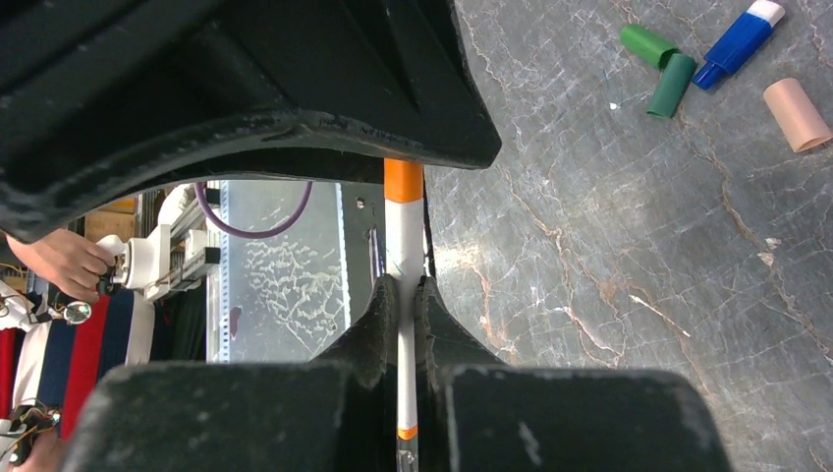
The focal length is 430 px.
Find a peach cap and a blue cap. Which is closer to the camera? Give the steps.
Peach cap: at (797, 115), depth: about 17.6 cm
Blue cap: at (712, 73), depth: about 20.1 cm
Depths: 17.6 < 20.1
Closer: peach cap
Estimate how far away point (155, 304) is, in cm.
95.8
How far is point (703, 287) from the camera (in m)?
0.20
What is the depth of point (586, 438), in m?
0.03
